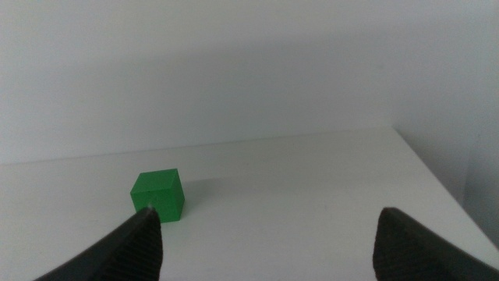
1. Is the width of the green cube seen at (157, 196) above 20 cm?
nope
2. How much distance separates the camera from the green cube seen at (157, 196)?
43.6 cm
